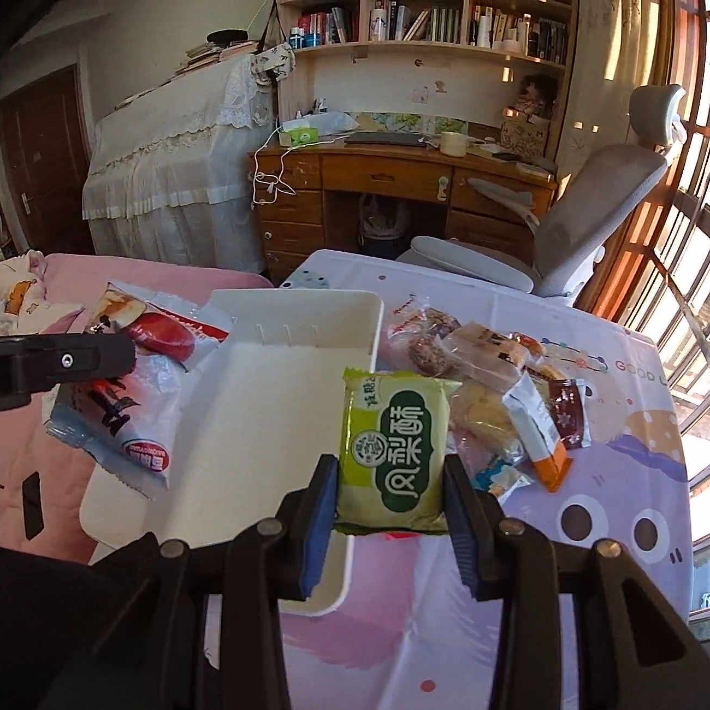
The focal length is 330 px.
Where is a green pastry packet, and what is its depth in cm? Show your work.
Location: (396, 454)
Edge pixels: (339, 450), (445, 457)
Size in pixels = sqrt((445 - 339)^2 + (457 - 450)^2) = 106 px
Physical size ≈ 3.8 cm
Distance from the camera = focal length * physical size / size in pixels = 330 * 3.8 / 106 = 11.8 cm
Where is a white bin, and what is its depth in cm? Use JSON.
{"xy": [257, 404], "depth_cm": 36.5}
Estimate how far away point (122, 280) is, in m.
0.785
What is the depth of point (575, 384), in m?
0.351
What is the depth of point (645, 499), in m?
0.288
